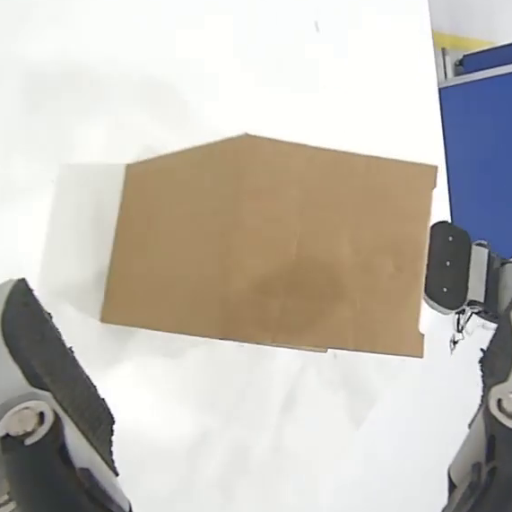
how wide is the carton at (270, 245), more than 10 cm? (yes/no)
no
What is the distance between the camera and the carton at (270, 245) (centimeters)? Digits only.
16.4
